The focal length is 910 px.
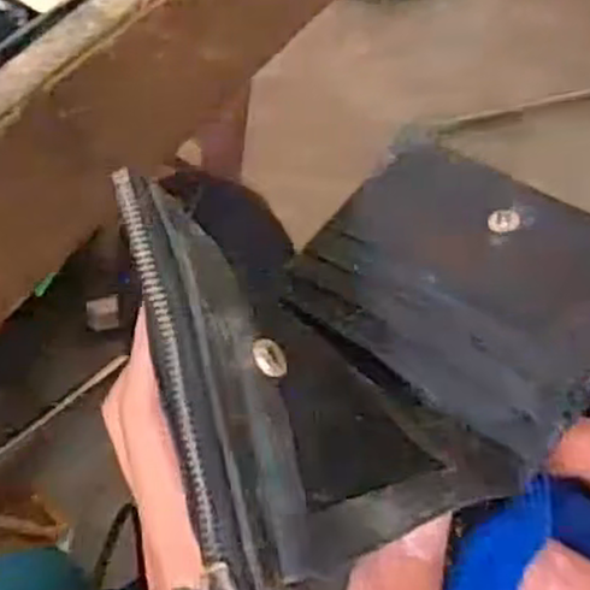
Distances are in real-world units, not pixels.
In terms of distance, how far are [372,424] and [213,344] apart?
0.062m

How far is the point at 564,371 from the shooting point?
0.246 meters

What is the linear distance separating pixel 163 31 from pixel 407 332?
0.170m

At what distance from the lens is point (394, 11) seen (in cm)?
165.1

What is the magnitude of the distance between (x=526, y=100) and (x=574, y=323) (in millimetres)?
1467

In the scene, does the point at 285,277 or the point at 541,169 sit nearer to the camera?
the point at 285,277

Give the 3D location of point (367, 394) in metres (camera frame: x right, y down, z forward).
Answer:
(0.020, 0.028, 0.263)

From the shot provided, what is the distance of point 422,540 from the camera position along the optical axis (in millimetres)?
231

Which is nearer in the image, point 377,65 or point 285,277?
point 285,277

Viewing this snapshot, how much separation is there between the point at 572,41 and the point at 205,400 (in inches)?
59.83

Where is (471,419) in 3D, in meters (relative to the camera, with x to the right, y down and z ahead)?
(0.046, 0.033, 0.250)

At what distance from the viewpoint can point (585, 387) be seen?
9.71 inches

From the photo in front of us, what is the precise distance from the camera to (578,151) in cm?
163.5

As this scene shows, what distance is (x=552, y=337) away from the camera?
0.822 feet

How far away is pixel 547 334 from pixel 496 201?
54 millimetres

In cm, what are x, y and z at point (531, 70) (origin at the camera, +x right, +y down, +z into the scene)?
(41.8, -39.8, 160.6)

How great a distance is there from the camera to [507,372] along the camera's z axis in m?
0.251

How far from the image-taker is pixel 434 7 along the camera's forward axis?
162.5 centimetres

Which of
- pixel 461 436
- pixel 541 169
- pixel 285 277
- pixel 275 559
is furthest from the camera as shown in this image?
pixel 541 169

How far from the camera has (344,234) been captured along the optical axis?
0.974 feet

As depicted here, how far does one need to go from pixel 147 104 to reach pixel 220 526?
0.223m

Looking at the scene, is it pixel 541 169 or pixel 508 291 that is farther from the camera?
pixel 541 169

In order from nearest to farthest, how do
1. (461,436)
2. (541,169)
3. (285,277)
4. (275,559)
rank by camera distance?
1. (275,559)
2. (461,436)
3. (285,277)
4. (541,169)
